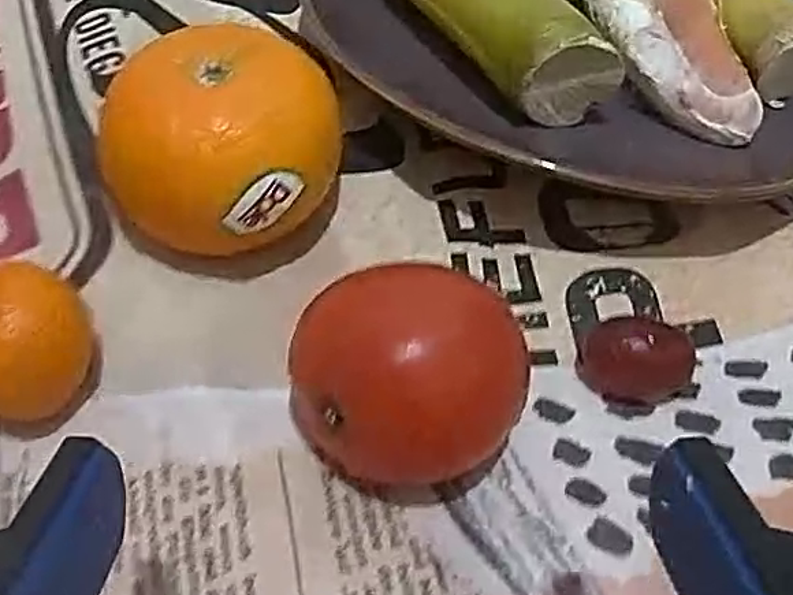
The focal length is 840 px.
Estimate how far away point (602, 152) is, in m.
0.24
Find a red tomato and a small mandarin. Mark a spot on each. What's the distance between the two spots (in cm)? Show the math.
Red tomato: at (406, 372), depth ≈ 16.1 cm
Small mandarin: at (17, 338), depth ≈ 17.2 cm
Gap in the image plane ≈ 8.6 cm
Depth gap = 17.2 - 16.1 = 1.1 cm
Straight-line distance = √(gap in the image plane² + depth gap²) = √(8.6² + 1.1²) = 8.7 cm
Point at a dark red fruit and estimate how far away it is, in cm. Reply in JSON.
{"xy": [640, 357], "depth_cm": 19.7}
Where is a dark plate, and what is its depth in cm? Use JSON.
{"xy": [663, 153], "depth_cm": 24.4}
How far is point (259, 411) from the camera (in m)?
0.19
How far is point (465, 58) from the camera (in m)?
0.27
